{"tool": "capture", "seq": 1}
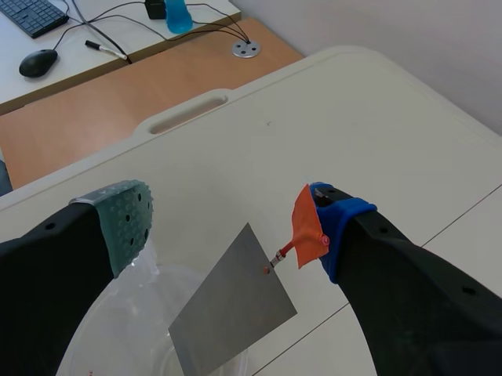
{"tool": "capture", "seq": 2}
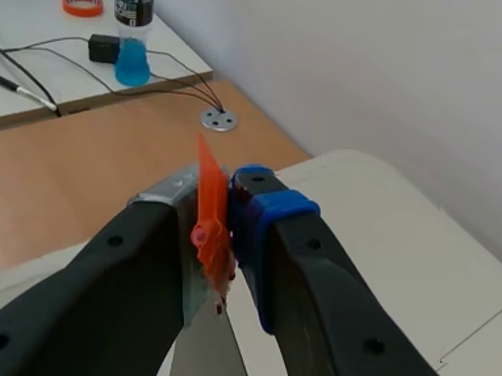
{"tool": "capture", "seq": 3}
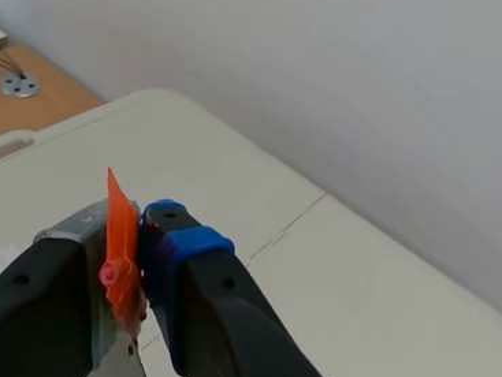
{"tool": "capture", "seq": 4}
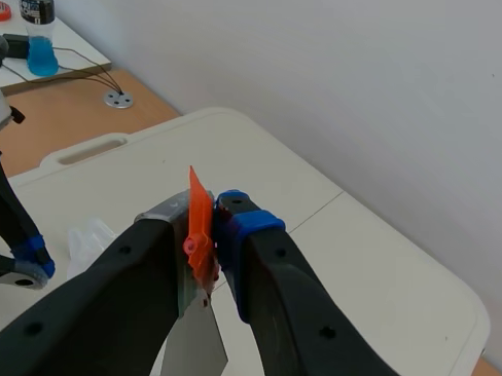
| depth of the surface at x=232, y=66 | 0.857 m. |
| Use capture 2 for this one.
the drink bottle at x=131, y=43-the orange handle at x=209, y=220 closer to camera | The orange handle. |
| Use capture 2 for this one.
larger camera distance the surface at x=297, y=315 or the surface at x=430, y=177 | The surface at x=430, y=177. |
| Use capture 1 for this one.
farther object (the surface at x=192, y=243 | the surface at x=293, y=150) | The surface at x=293, y=150. |
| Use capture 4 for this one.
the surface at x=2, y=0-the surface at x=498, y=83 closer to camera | The surface at x=498, y=83. |
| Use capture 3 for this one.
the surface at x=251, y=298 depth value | 0.087 m. |
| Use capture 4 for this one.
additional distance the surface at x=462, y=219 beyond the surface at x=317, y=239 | 0.114 m. |
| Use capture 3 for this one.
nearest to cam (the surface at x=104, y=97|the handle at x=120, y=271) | The handle at x=120, y=271. |
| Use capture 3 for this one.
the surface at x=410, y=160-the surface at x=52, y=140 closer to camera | The surface at x=52, y=140. |
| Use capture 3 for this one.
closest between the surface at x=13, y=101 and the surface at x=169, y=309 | The surface at x=169, y=309. |
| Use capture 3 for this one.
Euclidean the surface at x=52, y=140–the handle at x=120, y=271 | 0.509 m. |
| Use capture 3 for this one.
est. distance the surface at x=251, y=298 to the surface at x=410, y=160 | 0.656 m. |
